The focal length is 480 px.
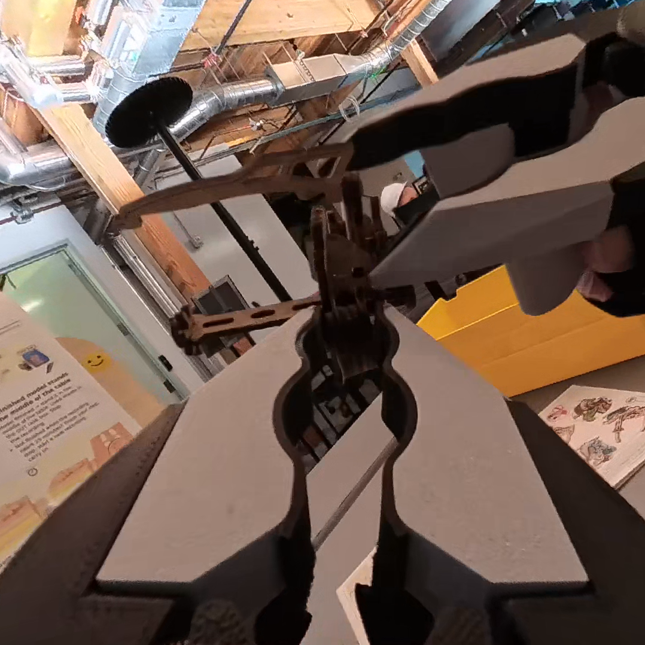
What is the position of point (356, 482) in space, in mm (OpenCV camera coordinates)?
(45, 204, 586)

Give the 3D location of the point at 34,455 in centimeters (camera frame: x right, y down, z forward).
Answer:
(-25.0, 11.9, 43.2)

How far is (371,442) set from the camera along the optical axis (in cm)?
68.4

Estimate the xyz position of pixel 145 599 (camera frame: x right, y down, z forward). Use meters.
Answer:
(-0.023, 0.036, 0.062)

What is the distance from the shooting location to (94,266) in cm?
429.3

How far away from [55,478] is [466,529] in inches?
17.77

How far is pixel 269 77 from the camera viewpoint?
496.1 centimetres

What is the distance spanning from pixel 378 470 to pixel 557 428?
23.3 centimetres

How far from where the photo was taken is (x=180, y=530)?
2.77 inches

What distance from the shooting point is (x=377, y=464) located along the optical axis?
599mm

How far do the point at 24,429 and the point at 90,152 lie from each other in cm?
314.6

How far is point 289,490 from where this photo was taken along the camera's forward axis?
76 millimetres

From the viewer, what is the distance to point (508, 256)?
13.0cm

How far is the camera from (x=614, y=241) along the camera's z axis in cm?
14.5

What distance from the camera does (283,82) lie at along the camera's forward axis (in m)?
4.98

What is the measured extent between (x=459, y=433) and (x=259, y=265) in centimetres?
211.9
